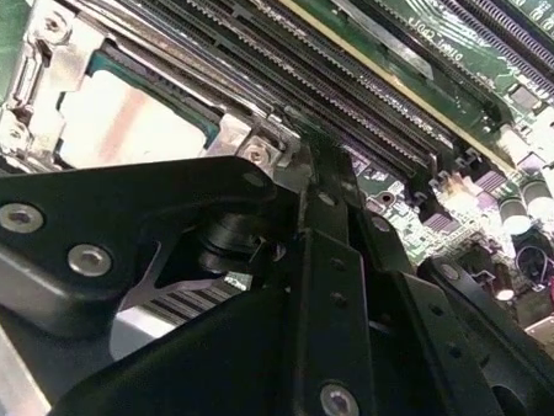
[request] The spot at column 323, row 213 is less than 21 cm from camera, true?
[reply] yes
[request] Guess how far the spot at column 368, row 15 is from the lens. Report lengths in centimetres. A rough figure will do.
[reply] 12 cm
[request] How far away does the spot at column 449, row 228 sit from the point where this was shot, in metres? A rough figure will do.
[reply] 0.17 m
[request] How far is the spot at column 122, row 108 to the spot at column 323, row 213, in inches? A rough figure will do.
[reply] 3 in
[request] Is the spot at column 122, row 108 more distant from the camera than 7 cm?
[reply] yes
